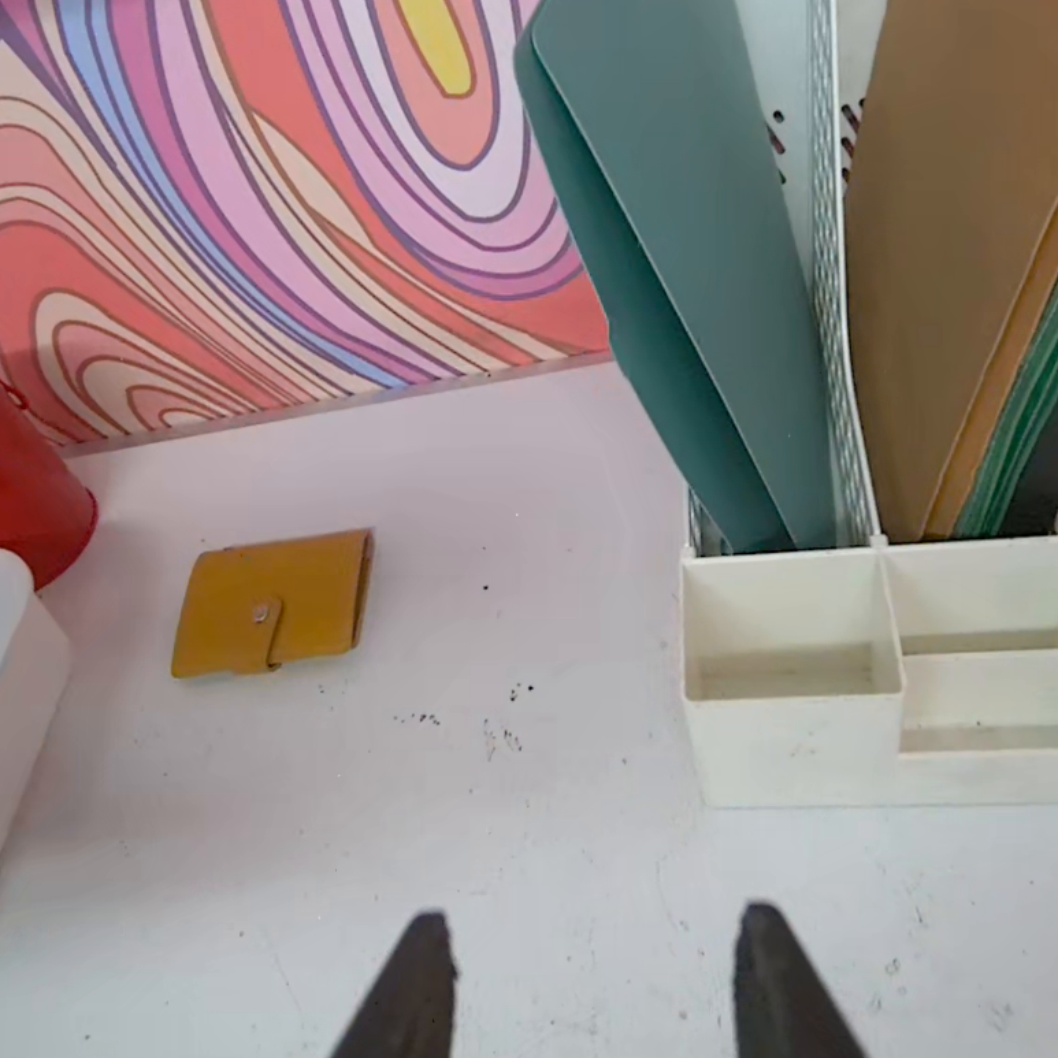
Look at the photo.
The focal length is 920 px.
**Question:** What's the biggest dimension of the yellow wallet?
**Answer:** 0.110 m

**Question:** Planning a pinch grasp on the yellow wallet: how wide is it?
**Answer:** 0.072 m

